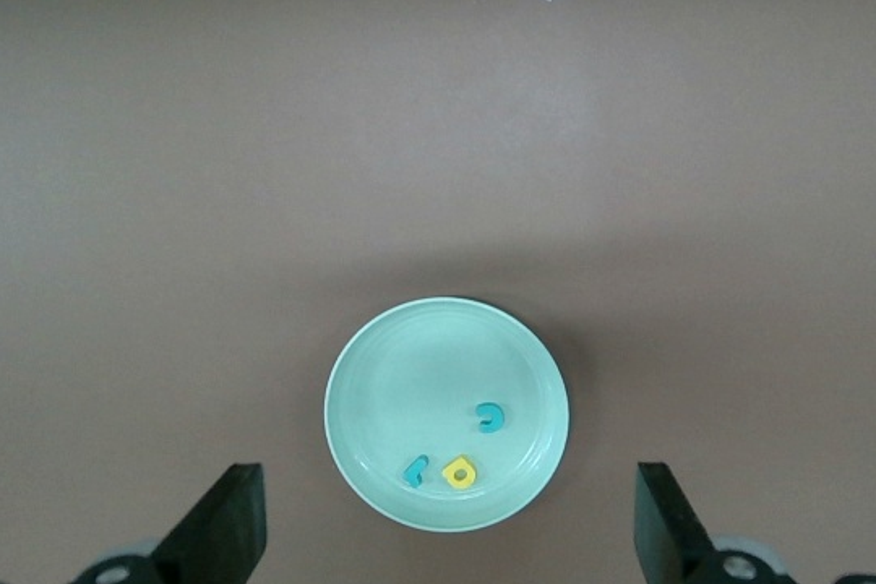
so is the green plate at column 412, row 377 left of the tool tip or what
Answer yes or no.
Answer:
Yes.
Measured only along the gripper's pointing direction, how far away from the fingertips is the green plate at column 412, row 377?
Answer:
Roughly 35.8 centimetres.
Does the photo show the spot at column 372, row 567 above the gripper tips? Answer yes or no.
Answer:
No.
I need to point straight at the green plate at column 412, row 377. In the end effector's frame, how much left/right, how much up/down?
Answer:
Left by 5.7 centimetres, down by 8.6 centimetres.
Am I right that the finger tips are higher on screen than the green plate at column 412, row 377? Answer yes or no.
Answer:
No.
